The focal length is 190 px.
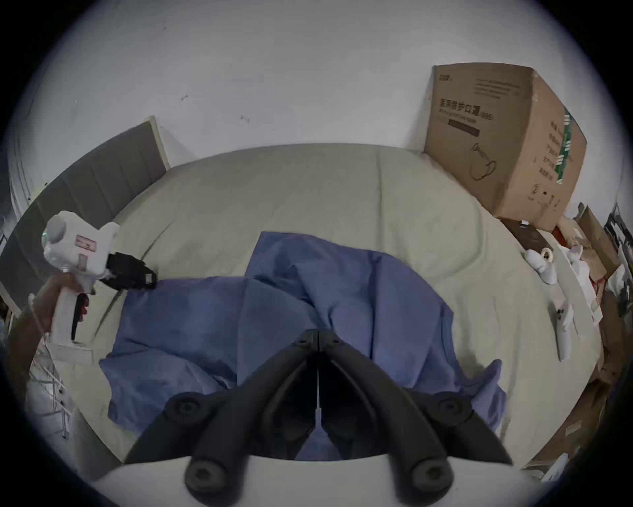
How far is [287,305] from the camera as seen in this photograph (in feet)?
0.722

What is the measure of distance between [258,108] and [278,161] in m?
0.393

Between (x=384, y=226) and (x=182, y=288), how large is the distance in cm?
37.4

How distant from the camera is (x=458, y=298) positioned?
0.746ft

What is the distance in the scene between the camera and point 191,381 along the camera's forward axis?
0.504ft

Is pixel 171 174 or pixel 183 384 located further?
pixel 171 174

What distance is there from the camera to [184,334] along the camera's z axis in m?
0.198

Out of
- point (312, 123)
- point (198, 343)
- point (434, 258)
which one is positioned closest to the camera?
point (198, 343)

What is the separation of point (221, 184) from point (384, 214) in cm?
49.1

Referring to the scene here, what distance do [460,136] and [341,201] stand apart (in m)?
0.612

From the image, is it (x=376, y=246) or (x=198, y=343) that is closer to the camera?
(x=198, y=343)

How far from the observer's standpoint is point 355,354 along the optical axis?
78mm

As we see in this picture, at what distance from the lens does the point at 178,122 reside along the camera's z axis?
2.253 feet

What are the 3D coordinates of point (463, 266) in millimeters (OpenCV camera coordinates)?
(263, 22, 268)

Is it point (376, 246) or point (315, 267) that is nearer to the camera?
point (315, 267)

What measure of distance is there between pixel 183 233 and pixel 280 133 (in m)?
0.722

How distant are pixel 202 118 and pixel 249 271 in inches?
39.07

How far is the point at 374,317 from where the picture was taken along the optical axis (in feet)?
0.693

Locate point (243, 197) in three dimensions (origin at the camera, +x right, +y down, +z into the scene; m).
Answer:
(-0.189, -0.146, 0.445)

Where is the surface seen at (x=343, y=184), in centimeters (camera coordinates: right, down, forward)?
(7.0, -18.4, 47.0)

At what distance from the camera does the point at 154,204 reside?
49.5cm

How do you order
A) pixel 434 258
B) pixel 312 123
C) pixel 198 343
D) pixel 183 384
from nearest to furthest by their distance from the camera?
1. pixel 183 384
2. pixel 198 343
3. pixel 434 258
4. pixel 312 123

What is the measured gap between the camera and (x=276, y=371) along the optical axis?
66 millimetres
